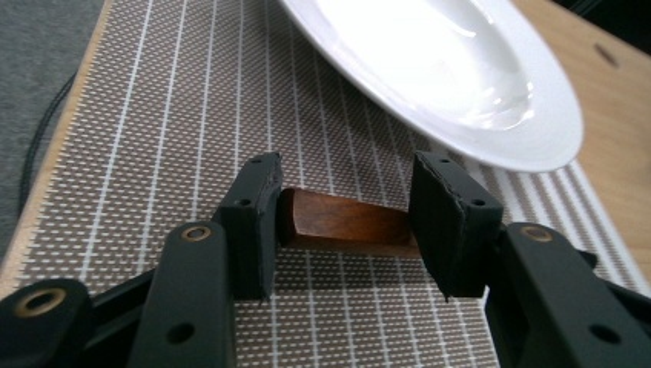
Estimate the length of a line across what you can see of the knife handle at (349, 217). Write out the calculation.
Physical size ≈ 1.6 cm
Edges: (346, 251), (351, 199)
Apparent size = √((351 − 346)² + (251 − 199)²) = 52 px
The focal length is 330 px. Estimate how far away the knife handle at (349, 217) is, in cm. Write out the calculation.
Depth = focal length × physical size / apparent size = 330 × 1.6 / 52 = 10.2 cm
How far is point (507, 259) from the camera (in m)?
0.07
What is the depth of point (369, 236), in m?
0.10
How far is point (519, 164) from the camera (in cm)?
13.9
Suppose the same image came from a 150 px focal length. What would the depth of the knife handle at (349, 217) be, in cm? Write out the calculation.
Depth = focal length × physical size / apparent size = 150 × 1.6 / 52 = 4.6 cm
